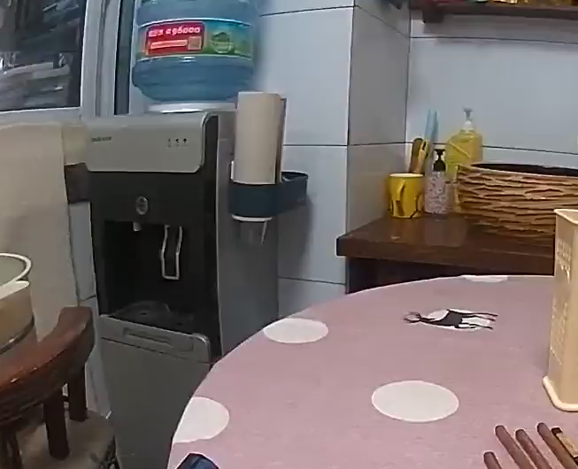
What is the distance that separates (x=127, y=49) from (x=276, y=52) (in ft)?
1.17

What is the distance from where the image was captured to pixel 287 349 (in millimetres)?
544

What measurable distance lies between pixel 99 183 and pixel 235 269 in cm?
34.1

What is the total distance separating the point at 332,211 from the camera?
1174mm

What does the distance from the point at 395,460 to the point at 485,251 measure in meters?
0.71

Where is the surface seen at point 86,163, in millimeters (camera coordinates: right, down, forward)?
(-433, -155, 1086)

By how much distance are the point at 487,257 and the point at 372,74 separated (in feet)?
1.70

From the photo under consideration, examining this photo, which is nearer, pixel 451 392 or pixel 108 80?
pixel 451 392

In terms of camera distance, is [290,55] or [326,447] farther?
[290,55]

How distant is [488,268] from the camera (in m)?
0.98

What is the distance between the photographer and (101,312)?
1.15 meters

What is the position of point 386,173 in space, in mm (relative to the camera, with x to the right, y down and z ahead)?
(242, -155, 1360)

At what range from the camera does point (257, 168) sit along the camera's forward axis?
991 mm

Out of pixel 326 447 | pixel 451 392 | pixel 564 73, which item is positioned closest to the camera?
pixel 326 447

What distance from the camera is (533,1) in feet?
3.88

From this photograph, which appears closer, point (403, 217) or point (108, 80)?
point (108, 80)

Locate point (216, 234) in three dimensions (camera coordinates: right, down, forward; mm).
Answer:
(-137, -3, 1016)

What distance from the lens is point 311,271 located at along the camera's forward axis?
122.4cm

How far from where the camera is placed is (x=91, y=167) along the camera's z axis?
1081 millimetres

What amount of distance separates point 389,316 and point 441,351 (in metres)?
0.12

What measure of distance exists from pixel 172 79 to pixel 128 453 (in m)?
0.84

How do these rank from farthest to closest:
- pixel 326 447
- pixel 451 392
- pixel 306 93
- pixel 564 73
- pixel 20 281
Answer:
1. pixel 564 73
2. pixel 306 93
3. pixel 20 281
4. pixel 451 392
5. pixel 326 447

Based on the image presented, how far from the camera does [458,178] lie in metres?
1.10
